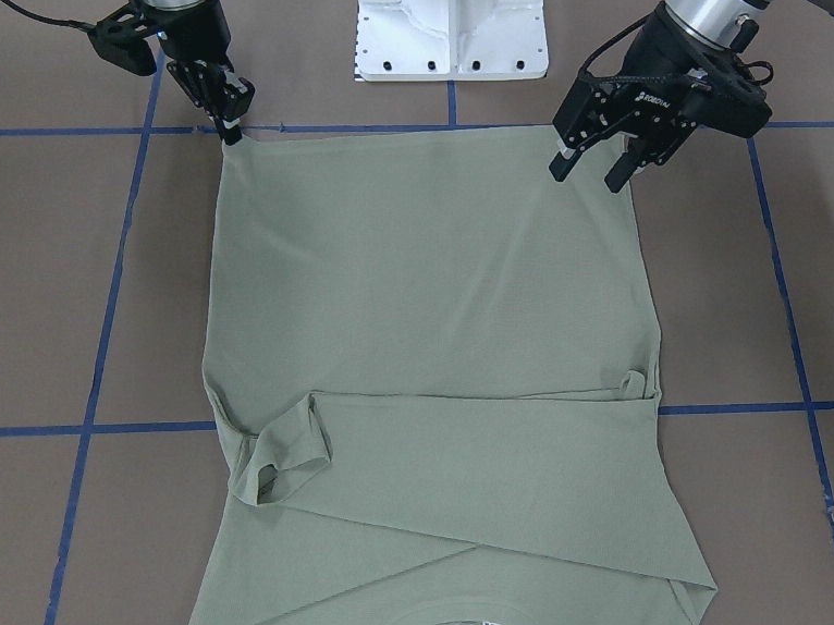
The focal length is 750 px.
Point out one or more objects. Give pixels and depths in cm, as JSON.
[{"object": "olive green long-sleeve shirt", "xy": [432, 385], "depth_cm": 84.3}]
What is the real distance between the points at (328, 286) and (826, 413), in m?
0.593
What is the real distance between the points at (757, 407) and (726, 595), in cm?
20.8
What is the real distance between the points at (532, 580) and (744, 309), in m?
0.407
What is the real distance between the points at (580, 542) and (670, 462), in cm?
13.3
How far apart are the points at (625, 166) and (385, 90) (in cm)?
42.7
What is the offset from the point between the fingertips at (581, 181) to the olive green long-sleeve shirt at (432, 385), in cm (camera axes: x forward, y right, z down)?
10.2, -15.7, 21.1
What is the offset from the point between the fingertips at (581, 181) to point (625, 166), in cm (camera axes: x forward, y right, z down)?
-0.3, 4.2, -1.4
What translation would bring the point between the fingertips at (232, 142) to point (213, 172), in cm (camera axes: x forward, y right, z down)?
1.1, -2.7, 3.6
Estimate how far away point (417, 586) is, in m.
0.756
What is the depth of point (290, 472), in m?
0.791
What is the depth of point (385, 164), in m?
0.968
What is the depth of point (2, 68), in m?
1.009
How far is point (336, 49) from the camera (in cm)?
104.9
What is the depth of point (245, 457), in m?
0.787
